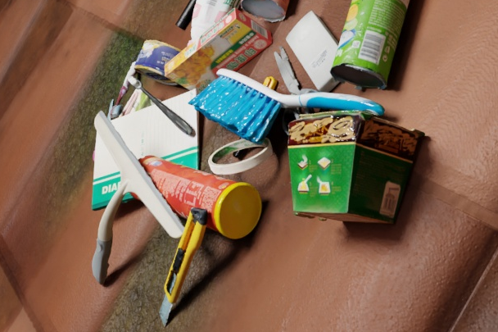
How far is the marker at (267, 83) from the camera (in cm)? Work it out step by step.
Edges: (273, 76), (239, 159)
Physical size parallel to the image plane ≈ 12.4 cm
Apparent size = √((273 - 239)² + (159 - 76)²) = 90 px
Focal length ≈ 750 px
Depth = focal length × physical size / apparent size = 750 × 12.4 / 90 = 103.3 cm
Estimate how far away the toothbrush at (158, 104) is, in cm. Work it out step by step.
Edges: (129, 76), (194, 136)
Physical size parallel to the image plane ≈ 13.8 cm
Apparent size = √((194 - 129)² + (136 - 76)²) = 88 px
Depth = focal length × physical size / apparent size = 750 × 13.8 / 88 = 117.6 cm
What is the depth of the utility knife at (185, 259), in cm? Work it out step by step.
Edges: (202, 208), (161, 321)
Physical size parallel to the image plane ≈ 15.3 cm
Apparent size = √((202 - 161)² + (321 - 208)²) = 120 px
Depth = focal length × physical size / apparent size = 750 × 15.3 / 120 = 95.6 cm
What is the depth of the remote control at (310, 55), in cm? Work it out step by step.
Edges: (298, 20), (338, 83)
Physical size parallel to the image plane ≈ 9.9 cm
Apparent size = √((338 - 298)² + (83 - 20)²) = 75 px
Depth = focal length × physical size / apparent size = 750 × 9.9 / 75 = 99.0 cm
